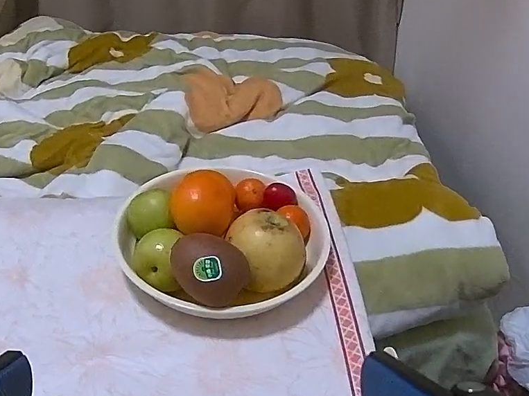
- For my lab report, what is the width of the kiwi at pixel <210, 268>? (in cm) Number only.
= 6.2
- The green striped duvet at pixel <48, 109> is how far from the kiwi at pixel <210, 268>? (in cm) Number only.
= 82.5
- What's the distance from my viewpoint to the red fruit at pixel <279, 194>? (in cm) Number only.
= 49.6
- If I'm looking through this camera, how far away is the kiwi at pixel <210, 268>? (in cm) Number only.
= 38.5
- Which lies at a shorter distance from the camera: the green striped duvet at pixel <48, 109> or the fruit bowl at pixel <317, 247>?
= fruit bowl
